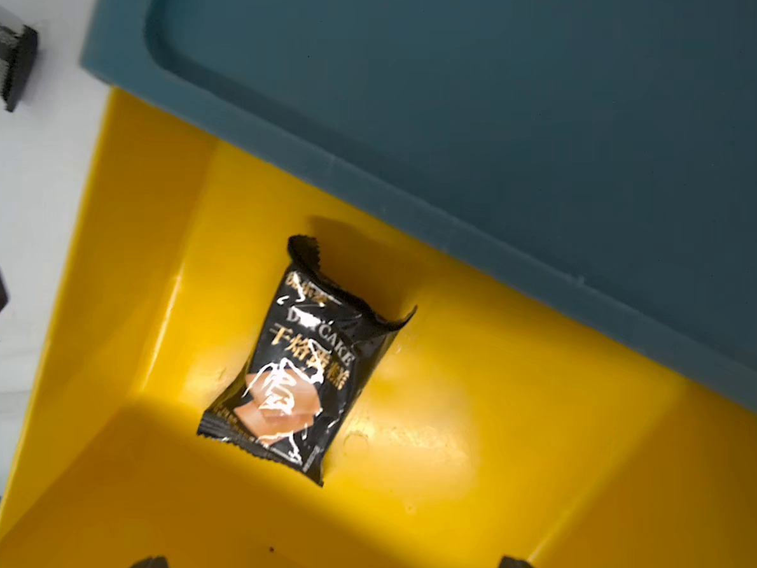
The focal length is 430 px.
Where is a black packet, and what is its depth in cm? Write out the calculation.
Pixel: (282, 409)
Opposite edges: (263, 458), (344, 290)
Span in the image = √((344 - 263)² + (458 - 290)²) = 187 px
Actual span ≈ 7.3 cm
Distance = focal length × actual span / span in the image = 430 × 7.3 / 187 = 16.8 cm
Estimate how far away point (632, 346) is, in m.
0.08
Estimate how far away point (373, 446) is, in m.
0.19
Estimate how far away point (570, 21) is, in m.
0.08
